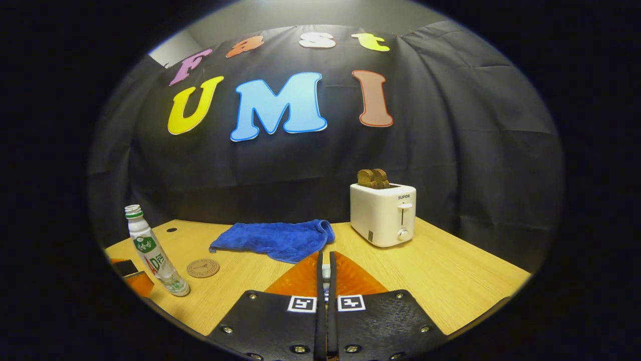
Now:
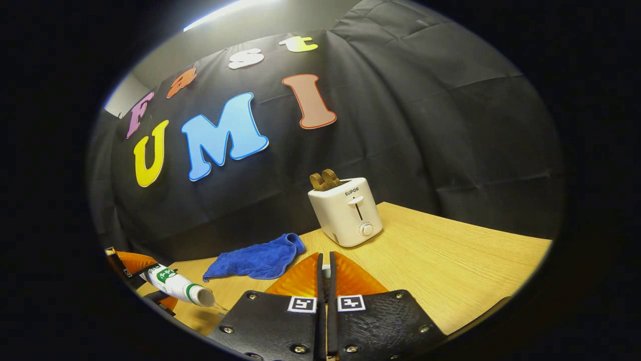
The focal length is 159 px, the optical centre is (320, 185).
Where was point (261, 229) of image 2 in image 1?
[288, 209]
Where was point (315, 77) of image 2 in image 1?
[383, 78]
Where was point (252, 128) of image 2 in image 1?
[314, 107]
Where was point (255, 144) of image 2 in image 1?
[312, 123]
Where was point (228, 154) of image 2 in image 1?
[281, 125]
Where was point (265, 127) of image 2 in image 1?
[326, 110]
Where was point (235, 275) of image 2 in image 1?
[251, 251]
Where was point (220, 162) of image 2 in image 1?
[270, 130]
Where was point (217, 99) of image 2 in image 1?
[282, 70]
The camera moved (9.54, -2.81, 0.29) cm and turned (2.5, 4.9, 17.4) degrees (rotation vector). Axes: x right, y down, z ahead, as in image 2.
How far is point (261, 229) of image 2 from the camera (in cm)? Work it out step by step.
Same point in image 1: (288, 209)
Lens distortion: too large to triangulate
Estimated depth ≈ 55.7 cm
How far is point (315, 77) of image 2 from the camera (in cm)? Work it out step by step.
Same point in image 1: (383, 78)
Lens distortion: too large to triangulate
Estimated depth ≈ 60.9 cm
